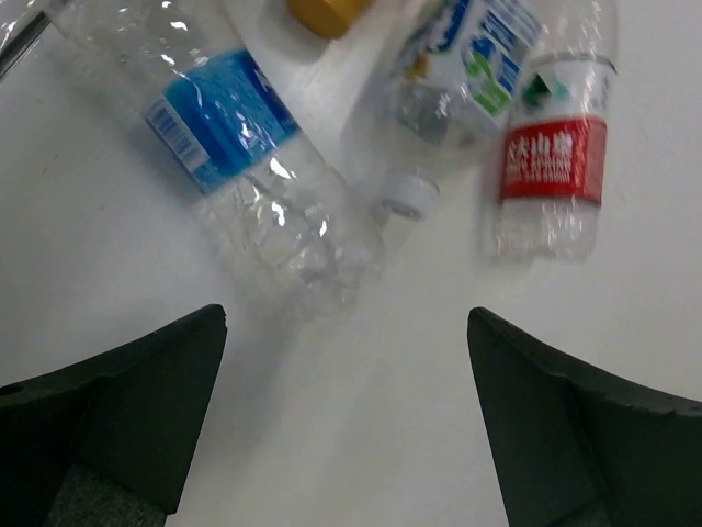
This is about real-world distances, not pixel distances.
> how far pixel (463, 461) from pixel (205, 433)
19.0 centimeters or so.
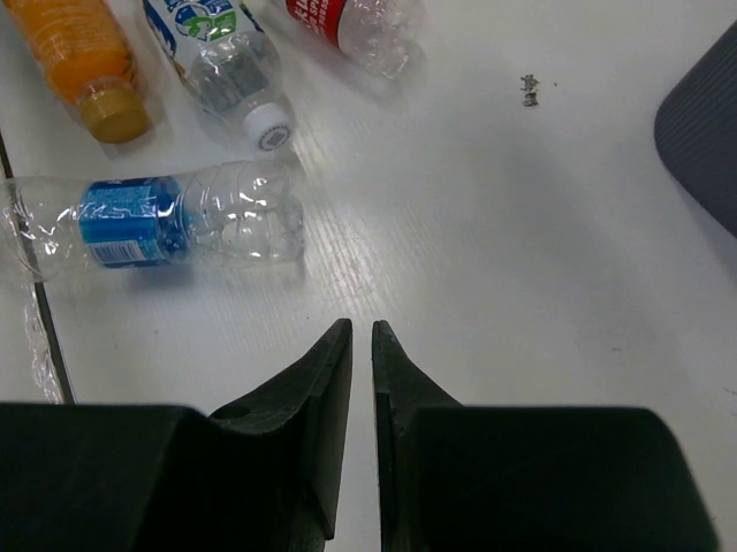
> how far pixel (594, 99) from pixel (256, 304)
30.3 centimeters or so.
